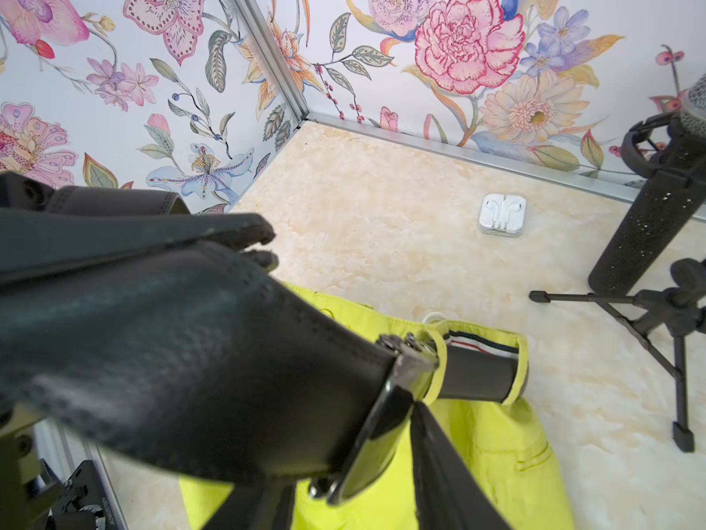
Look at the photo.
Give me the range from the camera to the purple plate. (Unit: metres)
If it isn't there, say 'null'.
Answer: null
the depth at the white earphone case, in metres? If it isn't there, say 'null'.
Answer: 0.420 m
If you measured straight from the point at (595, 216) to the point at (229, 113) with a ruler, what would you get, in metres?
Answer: 0.706 m
